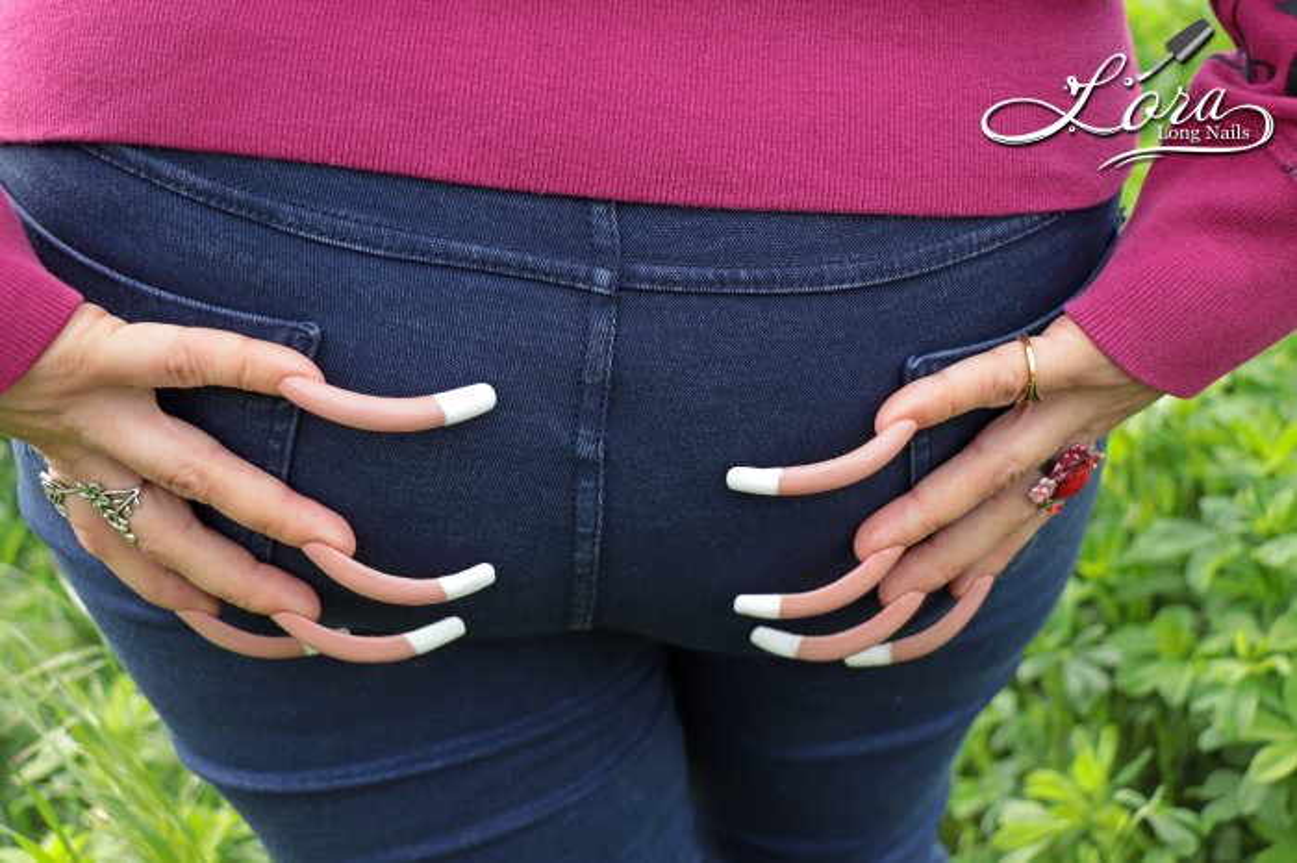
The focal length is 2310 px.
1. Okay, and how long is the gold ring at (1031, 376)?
0.019 metres
